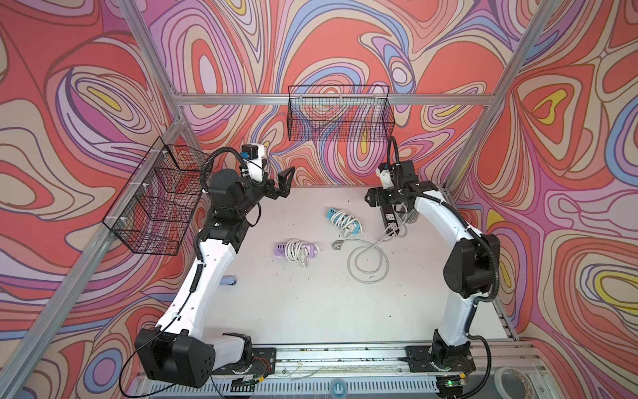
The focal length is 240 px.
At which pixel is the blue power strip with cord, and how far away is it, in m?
(350, 225), 0.996 m
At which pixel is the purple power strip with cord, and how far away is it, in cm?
(294, 250), 92.5 cm
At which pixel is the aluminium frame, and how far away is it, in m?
(490, 99), 0.910 m
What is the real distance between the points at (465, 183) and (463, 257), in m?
0.764
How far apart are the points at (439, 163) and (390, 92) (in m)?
0.451
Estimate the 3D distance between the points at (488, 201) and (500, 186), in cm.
8.4
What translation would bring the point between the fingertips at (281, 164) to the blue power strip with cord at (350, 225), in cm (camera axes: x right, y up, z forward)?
23.2, -19.2, 31.0
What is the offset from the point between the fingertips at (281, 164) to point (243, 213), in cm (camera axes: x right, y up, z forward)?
-7.0, -13.5, -11.2
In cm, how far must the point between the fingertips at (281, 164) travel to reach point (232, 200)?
21.2
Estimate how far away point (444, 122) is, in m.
1.011
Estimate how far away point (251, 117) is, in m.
0.988
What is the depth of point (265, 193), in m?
0.624
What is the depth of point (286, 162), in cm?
115.4
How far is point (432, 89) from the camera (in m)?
0.917
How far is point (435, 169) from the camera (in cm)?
120.1
